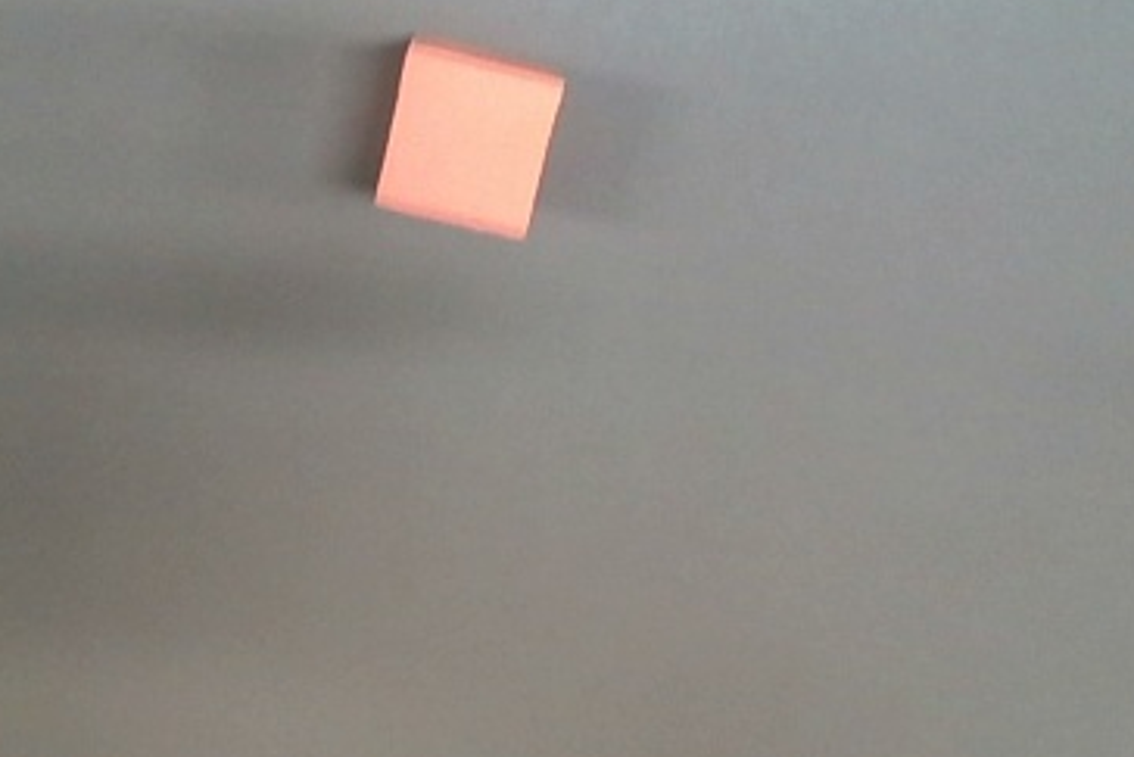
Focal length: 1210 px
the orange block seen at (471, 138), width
2.5 inches
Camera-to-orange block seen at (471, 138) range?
18.4 inches
